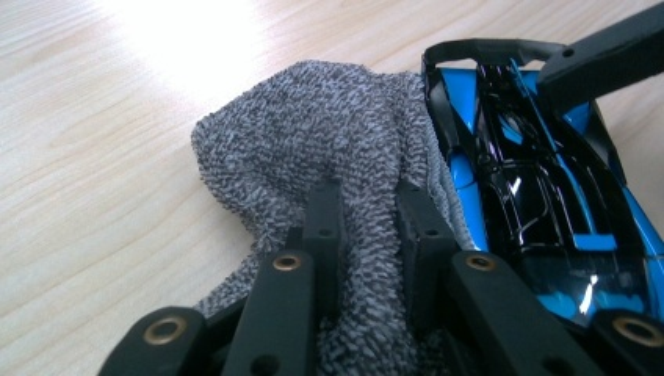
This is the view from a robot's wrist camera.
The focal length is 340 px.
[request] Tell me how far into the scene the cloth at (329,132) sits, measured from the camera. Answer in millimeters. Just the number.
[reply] 90
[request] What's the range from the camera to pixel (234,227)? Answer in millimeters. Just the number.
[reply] 126
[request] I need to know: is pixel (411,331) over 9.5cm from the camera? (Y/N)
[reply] N
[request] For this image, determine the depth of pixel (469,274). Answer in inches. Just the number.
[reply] 2.5
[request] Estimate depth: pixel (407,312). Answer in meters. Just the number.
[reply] 0.072
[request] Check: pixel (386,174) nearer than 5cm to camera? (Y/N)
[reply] N
